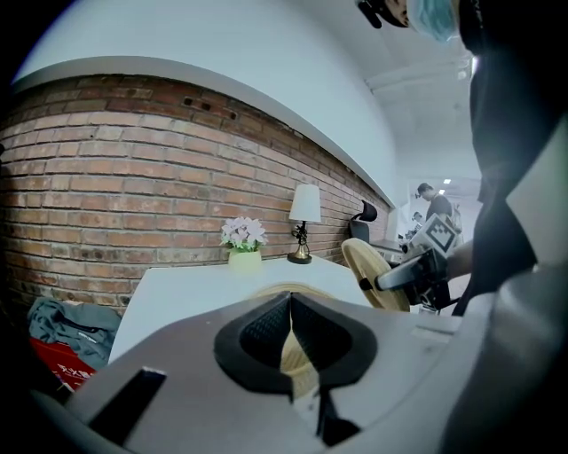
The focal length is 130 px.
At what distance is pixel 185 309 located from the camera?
23.3cm

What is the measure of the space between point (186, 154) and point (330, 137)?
2.286ft

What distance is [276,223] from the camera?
2.204 feet

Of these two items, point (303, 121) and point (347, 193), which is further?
point (347, 193)

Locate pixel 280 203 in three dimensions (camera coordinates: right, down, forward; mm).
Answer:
(-30, -117, 669)

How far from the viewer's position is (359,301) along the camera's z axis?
1.163ft

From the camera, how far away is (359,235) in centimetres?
108.9

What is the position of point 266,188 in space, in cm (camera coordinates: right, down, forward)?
(-9.0, -17.9, 61.0)

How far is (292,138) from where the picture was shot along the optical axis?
2.170ft

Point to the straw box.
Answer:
[297, 373]

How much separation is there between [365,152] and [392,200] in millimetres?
1305

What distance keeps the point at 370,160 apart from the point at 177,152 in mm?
1364

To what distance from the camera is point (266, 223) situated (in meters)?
0.634

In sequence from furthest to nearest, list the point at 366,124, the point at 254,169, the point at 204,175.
1. the point at 366,124
2. the point at 254,169
3. the point at 204,175

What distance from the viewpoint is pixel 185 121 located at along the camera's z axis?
0.349 m

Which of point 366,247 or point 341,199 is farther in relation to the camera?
point 341,199

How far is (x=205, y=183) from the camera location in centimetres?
44.4

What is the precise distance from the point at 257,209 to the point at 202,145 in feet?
1.133
